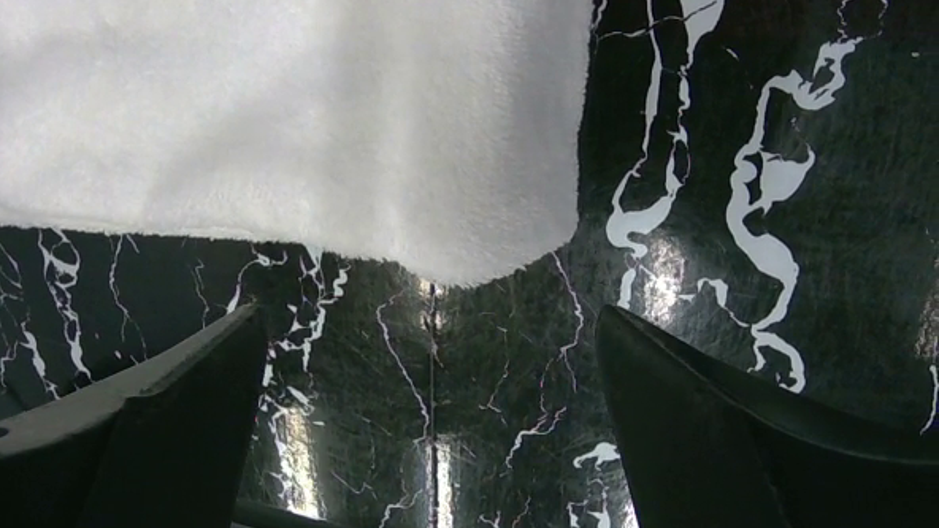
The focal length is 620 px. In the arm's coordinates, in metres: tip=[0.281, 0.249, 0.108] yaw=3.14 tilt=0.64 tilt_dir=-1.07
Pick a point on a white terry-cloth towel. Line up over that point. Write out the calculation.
White terry-cloth towel: pixel (321, 51)
Where the gripper would land: (478, 266)
Gap right in the image ≈ -0.058 m
Gap up in the image ≈ 0.061 m
Image right, in the arm's axes = (cos(yaw), sin(yaw)) = (cos(3.14), sin(3.14)) = (-1.000, 0.002)
Image up, in the arm's axes = (-sin(yaw), cos(yaw)) = (-0.002, -1.000)
Move = gap right × image right + gap up × image up = -0.058 × (-1.000, 0.002) + 0.061 × (-0.002, -1.000) = (0.058, -0.061) m
Target = tip + move = (0.281, 0.249) + (0.058, -0.061) = (0.339, 0.188) m
Length of the move = √(0.058² + (-0.061)²) = 0.084 m
Lined up already (within 0.02 m)? 0.084 ≥ 0.02, so no
